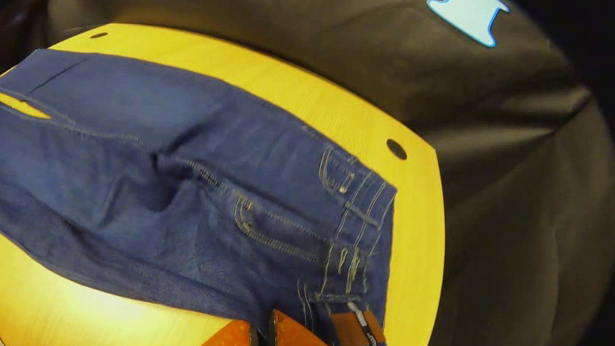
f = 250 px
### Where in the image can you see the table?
(x=307, y=102)

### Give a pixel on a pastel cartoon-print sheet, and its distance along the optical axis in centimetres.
I can't find the pastel cartoon-print sheet in this picture.

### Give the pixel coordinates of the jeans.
(x=140, y=162)

